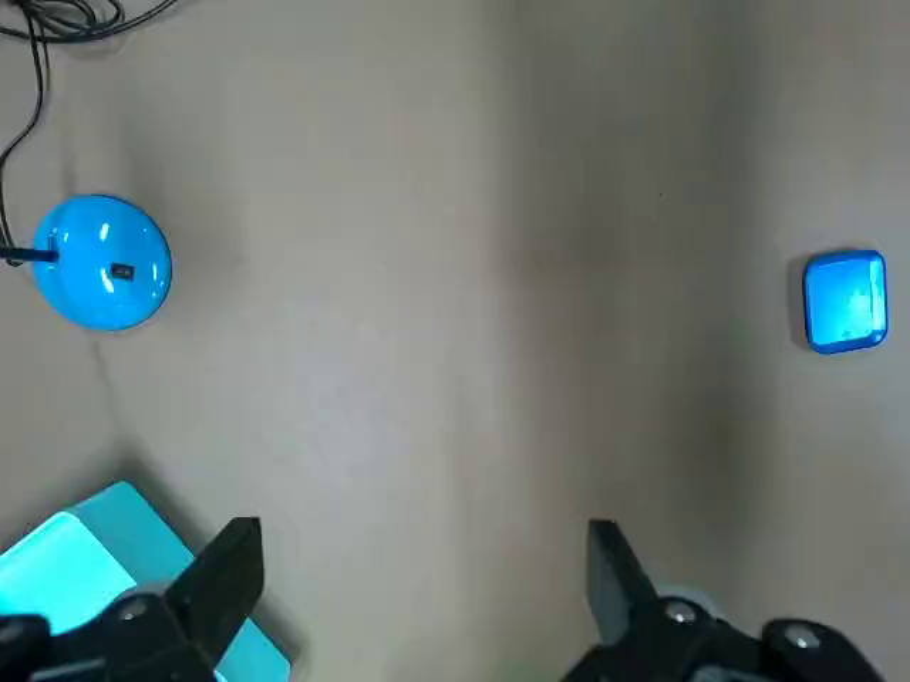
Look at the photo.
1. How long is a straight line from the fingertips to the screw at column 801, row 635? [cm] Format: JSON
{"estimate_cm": 9.3}
